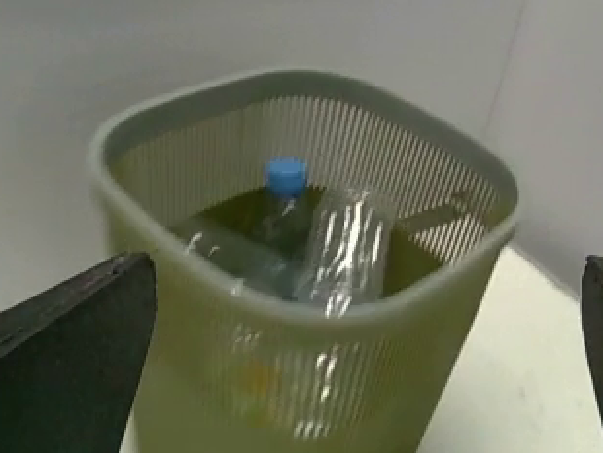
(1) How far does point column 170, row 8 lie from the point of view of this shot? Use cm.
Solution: 65.2 cm
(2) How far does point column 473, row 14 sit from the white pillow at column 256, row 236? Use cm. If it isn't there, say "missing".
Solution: missing
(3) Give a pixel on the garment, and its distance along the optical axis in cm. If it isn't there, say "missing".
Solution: missing
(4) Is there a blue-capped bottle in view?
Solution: Yes
